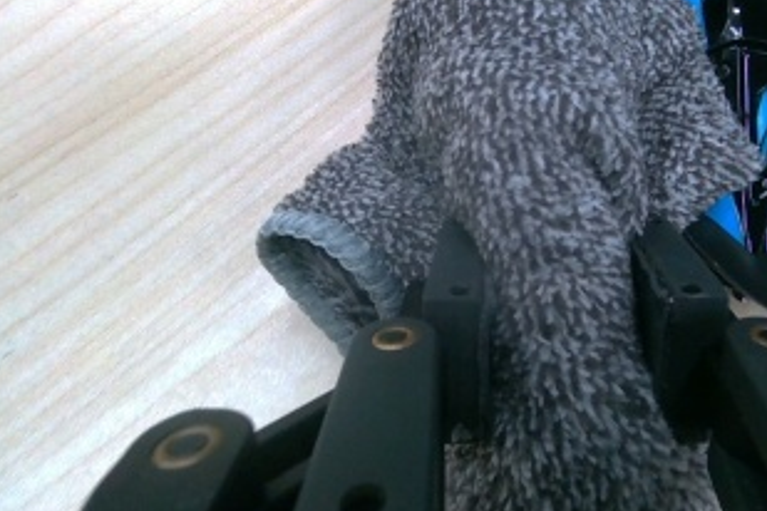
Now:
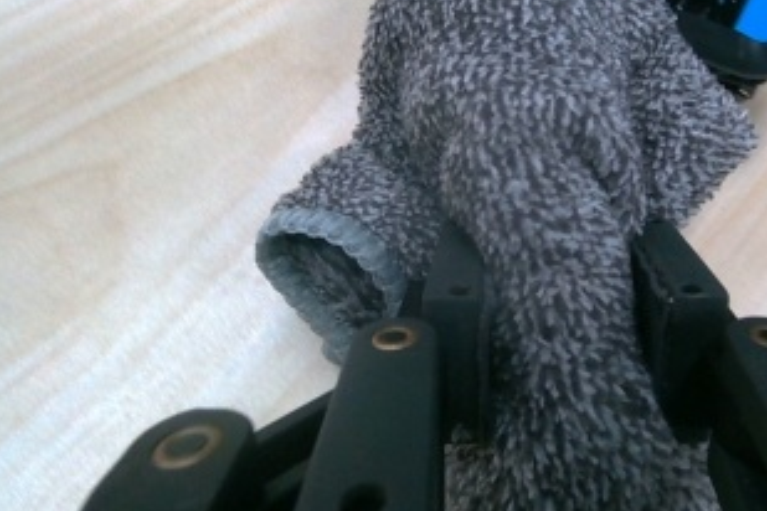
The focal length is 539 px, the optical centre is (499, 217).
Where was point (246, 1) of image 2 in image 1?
hidden
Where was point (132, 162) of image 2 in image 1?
hidden
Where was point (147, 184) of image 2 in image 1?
hidden
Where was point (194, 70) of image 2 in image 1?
[251, 328]
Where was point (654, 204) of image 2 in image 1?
on the gripper
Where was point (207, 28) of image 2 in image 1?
[261, 275]
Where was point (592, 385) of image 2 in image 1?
moved
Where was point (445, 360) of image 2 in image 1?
on the gripper
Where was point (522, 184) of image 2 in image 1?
moved
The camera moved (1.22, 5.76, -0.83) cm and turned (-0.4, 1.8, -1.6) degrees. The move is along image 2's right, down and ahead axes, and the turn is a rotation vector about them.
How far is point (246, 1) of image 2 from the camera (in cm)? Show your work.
Match in image 1: hidden, so can't triangulate
Depth by eye ≈ 13.6 cm
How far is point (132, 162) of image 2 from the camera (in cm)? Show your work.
Match in image 1: hidden, so can't triangulate
Depth by eye ≈ 11.8 cm
